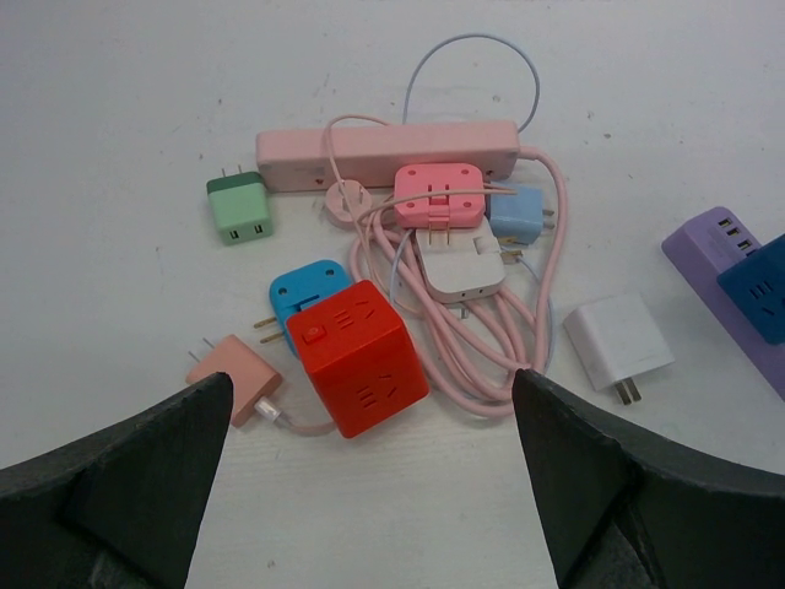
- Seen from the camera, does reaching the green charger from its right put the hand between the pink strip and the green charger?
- yes
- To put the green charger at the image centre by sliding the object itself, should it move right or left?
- right
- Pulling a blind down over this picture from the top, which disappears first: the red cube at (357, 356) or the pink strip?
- the pink strip
